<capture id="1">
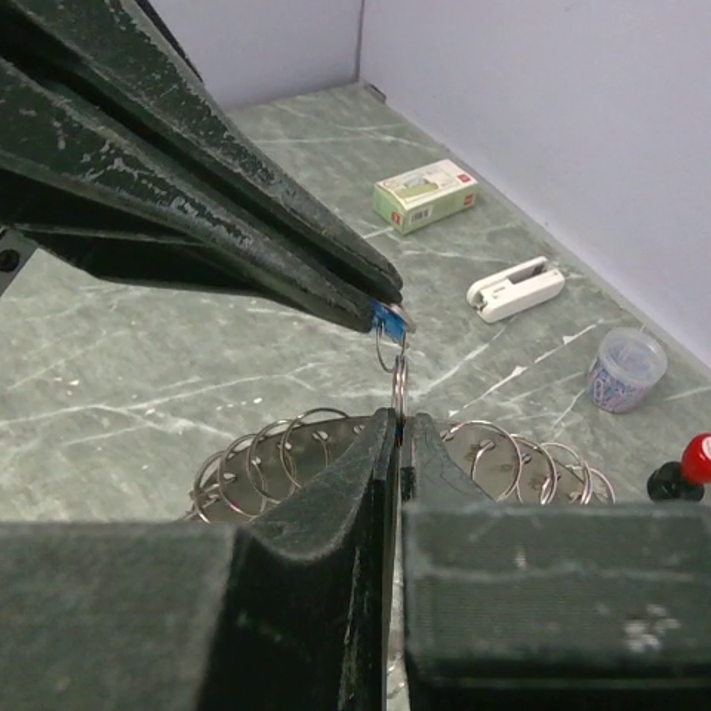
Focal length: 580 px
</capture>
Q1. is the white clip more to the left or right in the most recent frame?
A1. Right.

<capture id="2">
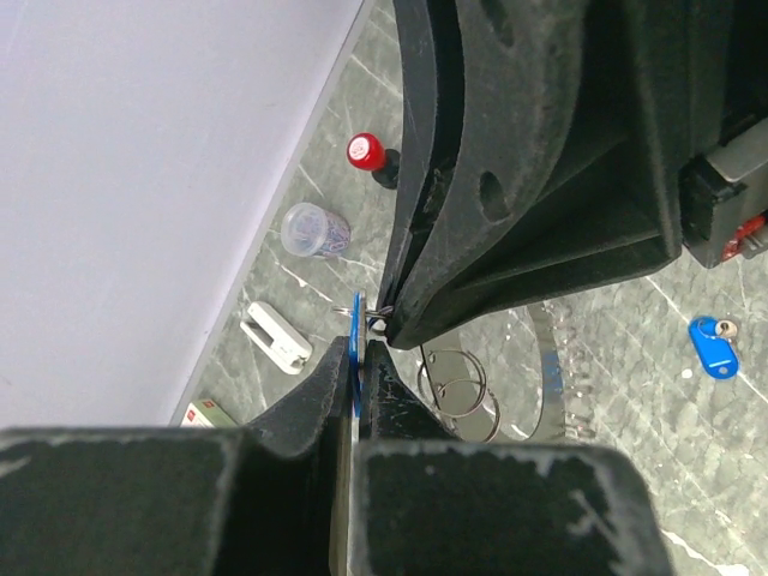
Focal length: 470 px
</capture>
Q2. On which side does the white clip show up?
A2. Left.

